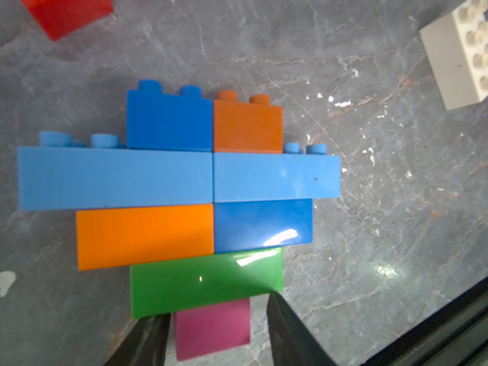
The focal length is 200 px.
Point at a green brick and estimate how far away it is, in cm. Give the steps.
Position in the image: (185, 284)
Opposite edges: (131, 292), (283, 270)
Span in pixels = sqrt((283 - 131)**2 + (292 - 270)**2) = 154 px
True span ~ 6.2 cm
Depth = focal length * true span / span in pixels = 200 * 6.2 / 154 = 8.1 cm
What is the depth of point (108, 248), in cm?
7.1
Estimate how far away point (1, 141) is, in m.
0.087
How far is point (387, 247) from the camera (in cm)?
15.2
